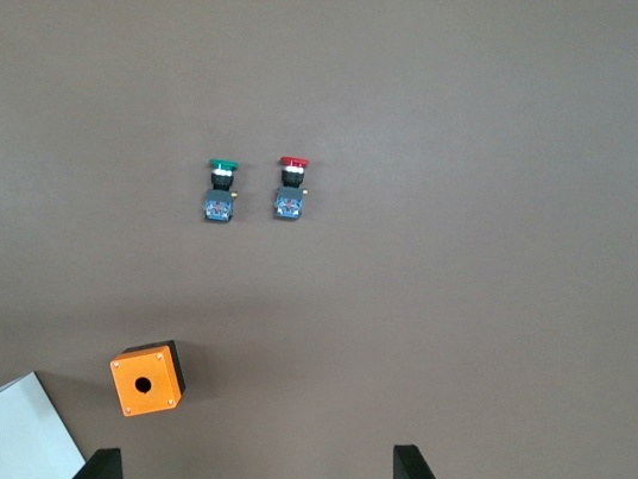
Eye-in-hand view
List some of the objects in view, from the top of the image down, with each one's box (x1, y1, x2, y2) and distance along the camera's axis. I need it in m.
1. small toy figure: [274, 157, 309, 220], 0.601 m
2. small toy figure: [204, 158, 238, 222], 0.600 m
3. orange box: [110, 340, 185, 416], 0.600 m

